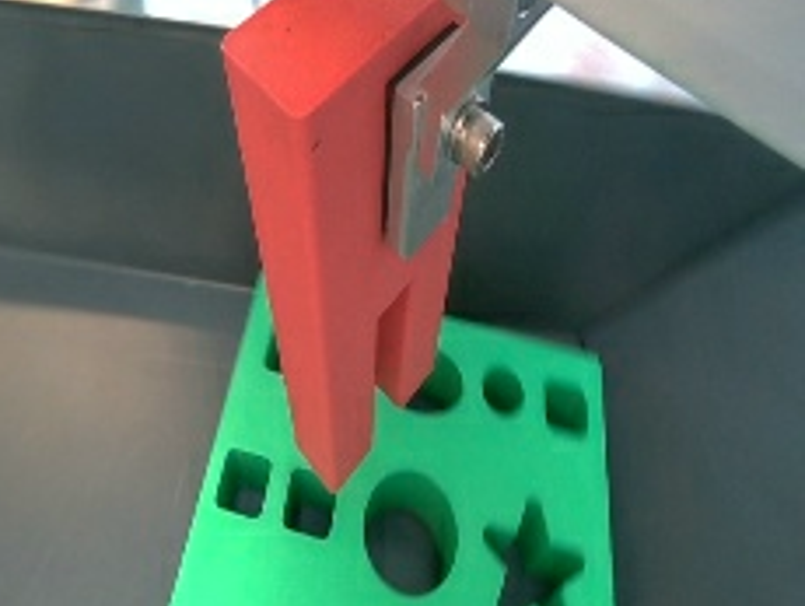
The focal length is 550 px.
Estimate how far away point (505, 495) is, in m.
0.314
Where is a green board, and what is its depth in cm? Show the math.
Location: (460, 579)
Edges: (197, 511), (607, 511)
Size in pixels = 607 - 197 = 410 px
True size ~ 23.3 cm
Distance from the camera = focal length * true size / size in pixels = 550 * 23.3 / 410 = 31.3 cm
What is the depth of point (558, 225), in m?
0.374
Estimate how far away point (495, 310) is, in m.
0.420
